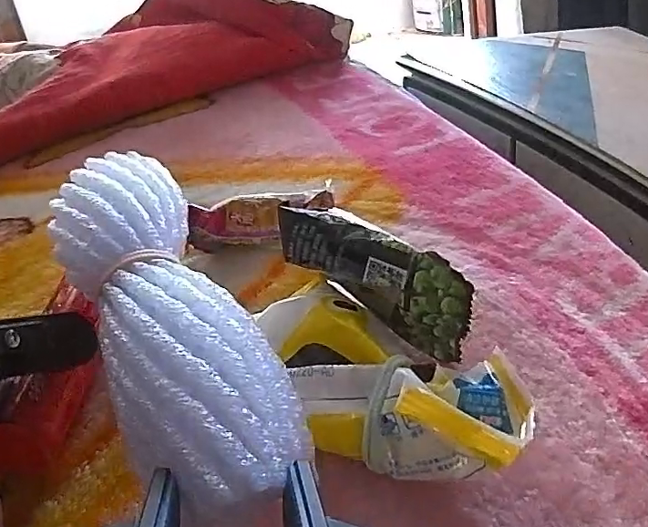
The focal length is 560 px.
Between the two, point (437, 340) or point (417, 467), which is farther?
point (437, 340)

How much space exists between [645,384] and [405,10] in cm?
300.2

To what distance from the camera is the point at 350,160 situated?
33.0 centimetres

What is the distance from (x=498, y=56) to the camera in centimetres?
96.5

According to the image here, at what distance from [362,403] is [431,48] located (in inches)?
39.40

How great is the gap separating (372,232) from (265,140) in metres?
0.209

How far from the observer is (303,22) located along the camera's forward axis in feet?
1.528

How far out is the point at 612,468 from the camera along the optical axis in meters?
0.152

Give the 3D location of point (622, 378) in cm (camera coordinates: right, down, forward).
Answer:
(11.0, 3.6, 18.1)

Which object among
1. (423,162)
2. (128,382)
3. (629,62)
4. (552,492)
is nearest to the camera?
(128,382)

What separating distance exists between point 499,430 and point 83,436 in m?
0.140

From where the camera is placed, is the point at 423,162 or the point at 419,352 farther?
the point at 423,162

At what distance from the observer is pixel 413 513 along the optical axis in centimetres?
14.8

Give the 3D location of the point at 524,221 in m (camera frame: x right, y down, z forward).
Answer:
(0.098, -0.023, 0.263)

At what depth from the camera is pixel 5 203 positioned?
0.354 metres

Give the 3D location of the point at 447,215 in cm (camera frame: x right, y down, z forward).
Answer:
(6.0, -2.4, 27.2)

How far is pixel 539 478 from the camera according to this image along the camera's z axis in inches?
6.01

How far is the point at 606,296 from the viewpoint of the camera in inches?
8.52

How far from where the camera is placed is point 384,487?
156 mm

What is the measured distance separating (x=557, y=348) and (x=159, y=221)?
14.6 centimetres

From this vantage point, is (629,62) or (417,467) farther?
(629,62)

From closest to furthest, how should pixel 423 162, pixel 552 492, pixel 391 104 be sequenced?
pixel 552 492 < pixel 423 162 < pixel 391 104

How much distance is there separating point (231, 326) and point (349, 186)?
0.182m
